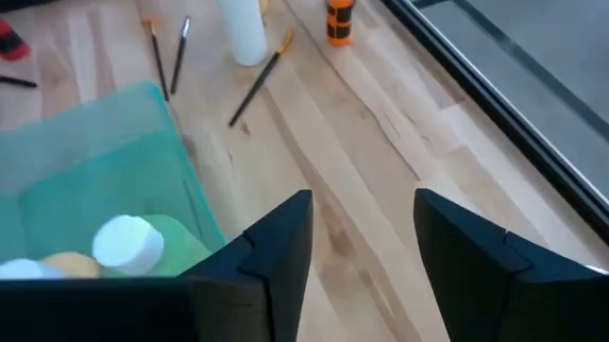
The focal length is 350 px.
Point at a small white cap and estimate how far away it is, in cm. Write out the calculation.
Pixel: (129, 241)
Endpoints: (119, 270), (138, 218)
Apparent span = √((138 - 119)² + (270 - 218)²) = 55 px
True span ≈ 2.7 cm
Depth = focal length · true span / apparent span = 350 · 2.7 / 55 = 17.2 cm
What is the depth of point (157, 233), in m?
0.191
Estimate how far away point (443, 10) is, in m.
1.927
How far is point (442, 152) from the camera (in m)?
0.402
